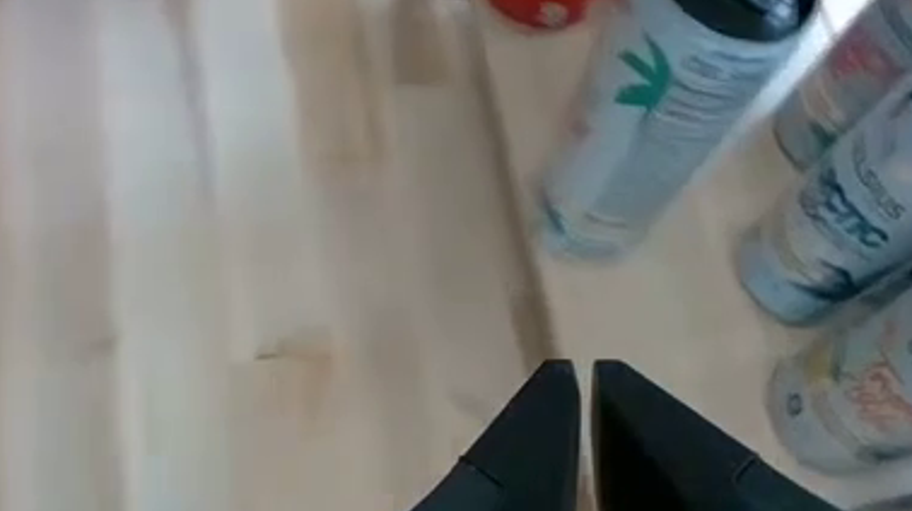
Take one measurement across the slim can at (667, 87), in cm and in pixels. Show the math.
Real size ≈ 5.1 cm
Opposite edges: (602, 53), (736, 124)
Size in the image = √((736 - 602)² + (124 - 53)²) = 152 px
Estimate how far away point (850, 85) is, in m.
0.358
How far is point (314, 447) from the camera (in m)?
0.341
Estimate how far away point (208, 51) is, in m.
0.411
